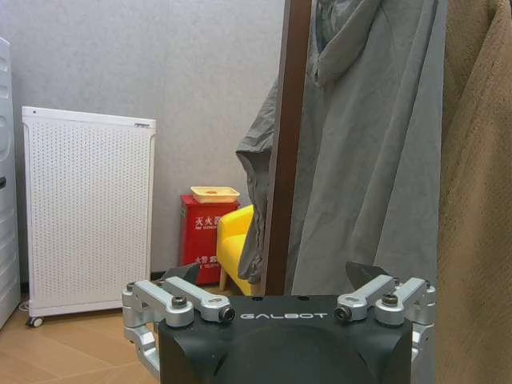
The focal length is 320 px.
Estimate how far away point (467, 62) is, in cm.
36.7
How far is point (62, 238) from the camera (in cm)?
141.3
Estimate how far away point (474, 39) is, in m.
0.36
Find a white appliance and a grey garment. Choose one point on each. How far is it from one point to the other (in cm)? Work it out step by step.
White appliance: pixel (90, 160), depth ≈ 140.6 cm
Grey garment: pixel (394, 146), depth ≈ 34.5 cm
Offset across the image ≈ 90.9 cm
Depth offset = 140.6 - 34.5 = 106.1 cm
Distance = √(offset across the image² + depth offset²) = √(90.9² + 106.1²) = 139.7 cm
